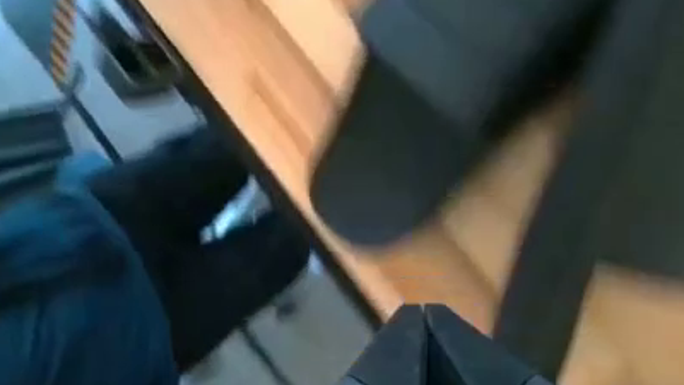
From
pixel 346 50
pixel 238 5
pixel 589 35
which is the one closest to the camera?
pixel 589 35

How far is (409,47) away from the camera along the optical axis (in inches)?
11.74

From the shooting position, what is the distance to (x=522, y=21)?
25.7 cm

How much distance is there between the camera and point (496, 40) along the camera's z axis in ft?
0.878

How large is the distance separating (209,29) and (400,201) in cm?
19.6

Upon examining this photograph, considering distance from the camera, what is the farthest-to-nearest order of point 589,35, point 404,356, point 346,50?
1. point 346,50
2. point 589,35
3. point 404,356

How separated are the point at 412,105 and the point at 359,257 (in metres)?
0.133

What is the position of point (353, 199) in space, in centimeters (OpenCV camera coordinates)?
(0.8, 0.5, 36.3)

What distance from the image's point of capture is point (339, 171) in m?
0.366

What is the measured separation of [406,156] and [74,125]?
7.645ft

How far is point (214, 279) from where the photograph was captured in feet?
2.640

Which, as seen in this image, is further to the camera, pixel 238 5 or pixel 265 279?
pixel 265 279

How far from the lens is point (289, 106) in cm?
39.6

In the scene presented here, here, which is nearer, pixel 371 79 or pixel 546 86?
pixel 546 86

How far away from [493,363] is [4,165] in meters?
2.565

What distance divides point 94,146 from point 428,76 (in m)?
2.271

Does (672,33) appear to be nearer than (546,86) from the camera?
Yes

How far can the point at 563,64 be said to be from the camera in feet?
0.873

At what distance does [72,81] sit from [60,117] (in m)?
0.245

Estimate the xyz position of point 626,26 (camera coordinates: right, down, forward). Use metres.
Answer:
(0.123, -0.071, 0.236)

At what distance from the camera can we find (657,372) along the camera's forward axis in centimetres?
29.3

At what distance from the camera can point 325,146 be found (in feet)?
1.219

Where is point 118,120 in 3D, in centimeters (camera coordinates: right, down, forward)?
(-81.2, -25.9, 209.9)
